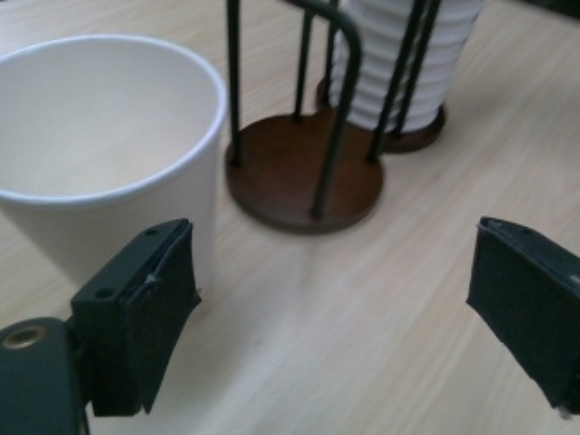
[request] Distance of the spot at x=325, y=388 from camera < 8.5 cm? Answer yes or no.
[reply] no
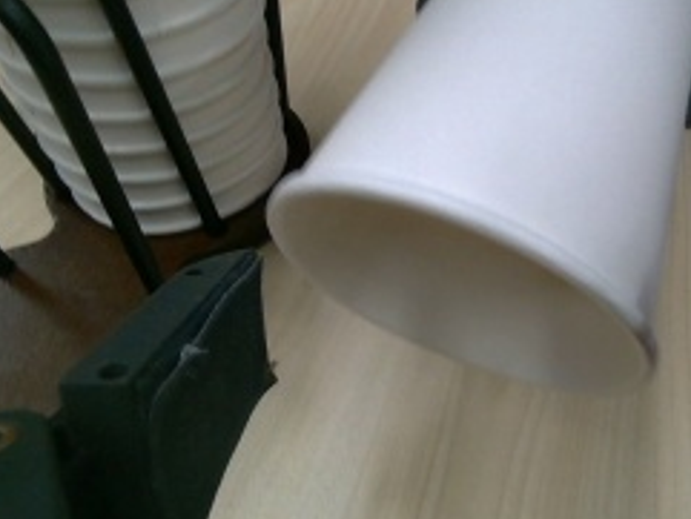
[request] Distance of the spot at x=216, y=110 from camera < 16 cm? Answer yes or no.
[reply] no
